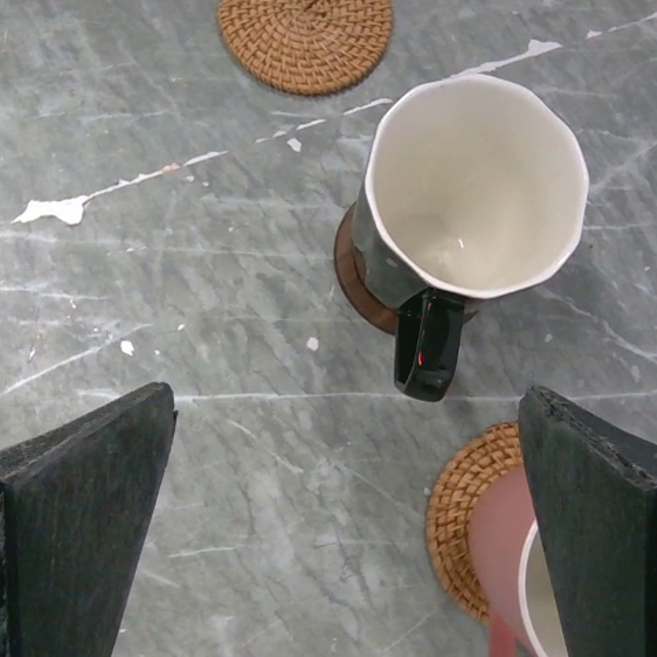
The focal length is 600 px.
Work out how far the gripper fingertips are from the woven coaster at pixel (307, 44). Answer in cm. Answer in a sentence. The woven coaster at pixel (307, 44) lies roughly 26.1 cm from the fingertips.
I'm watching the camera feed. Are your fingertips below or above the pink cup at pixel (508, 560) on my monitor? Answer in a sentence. In the picture, the fingertips are above the pink cup at pixel (508, 560).
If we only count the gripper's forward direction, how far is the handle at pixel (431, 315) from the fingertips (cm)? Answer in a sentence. The fingertips would draw level with the handle at pixel (431, 315) after a forward move of 6.0 cm.
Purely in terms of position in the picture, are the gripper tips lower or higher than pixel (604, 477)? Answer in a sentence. In the picture, the gripper tips appear higher than pixel (604, 477).
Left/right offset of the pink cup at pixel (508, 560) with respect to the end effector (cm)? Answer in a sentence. The lateral move that lines the hand up with the pink cup at pixel (508, 560) is 5.7 cm right.
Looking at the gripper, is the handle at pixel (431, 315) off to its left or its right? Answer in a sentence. To grasp the handle at pixel (431, 315), the jaws have to slide right.
